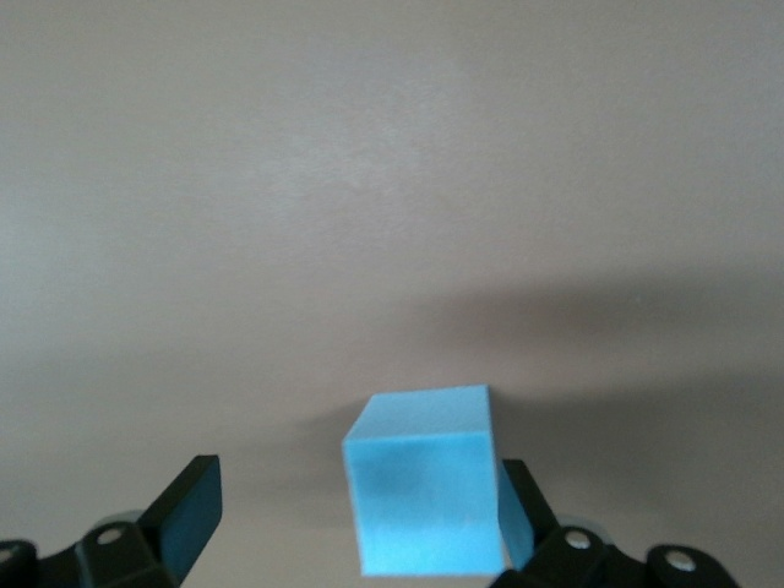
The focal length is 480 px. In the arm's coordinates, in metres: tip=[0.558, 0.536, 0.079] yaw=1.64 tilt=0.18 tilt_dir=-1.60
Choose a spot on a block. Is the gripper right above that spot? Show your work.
Block: at (424, 496)
Going straight down, the gripper lands at: (375, 445)
Offset right in the picture: about 0.020 m
Offset up in the picture: about -0.018 m
Picture right, in the arm's axes = (cos(yaw), sin(yaw)) = (cos(1.64), sin(1.64)) = (-0.069, 0.998)
Picture up, in the arm's axes = (-sin(yaw), cos(yaw)) = (-0.998, -0.069)
Move = offset right * picture right + offset up * picture up = 0.020 * (-0.069, 0.998) + (-0.018) * (-0.998, -0.069) = (0.017, 0.021) m
Target = tip + move = (0.558, 0.536) + (0.017, 0.021) = (0.575, 0.557) m
Distance to move = sqrt(0.017^2 + 0.021^2) = 0.027 m
Lined up (within 0.02 m)? 0.027 >= 0.02, so no
